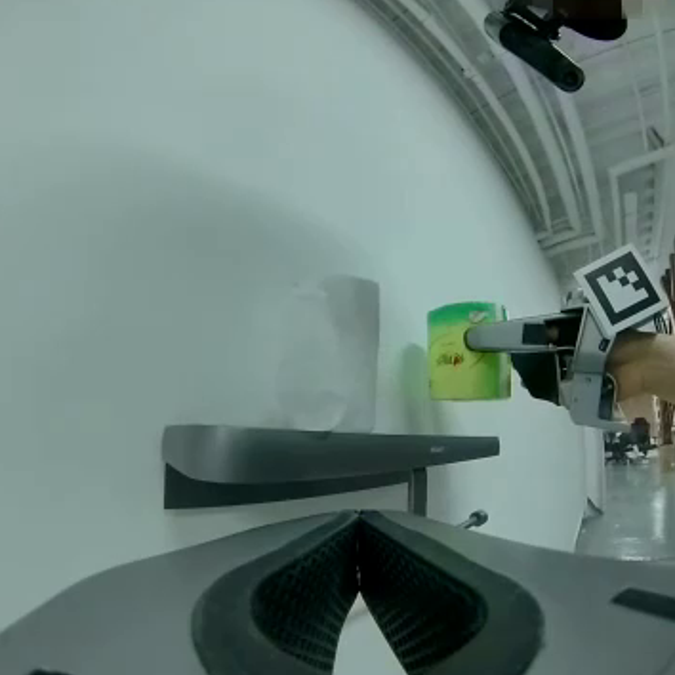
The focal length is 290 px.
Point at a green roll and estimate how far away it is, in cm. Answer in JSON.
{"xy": [464, 349], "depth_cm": 28.4}
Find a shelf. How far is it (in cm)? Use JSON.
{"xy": [317, 458], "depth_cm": 11.9}
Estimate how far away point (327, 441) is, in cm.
12.4
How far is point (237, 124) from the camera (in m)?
0.219
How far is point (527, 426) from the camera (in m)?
0.711
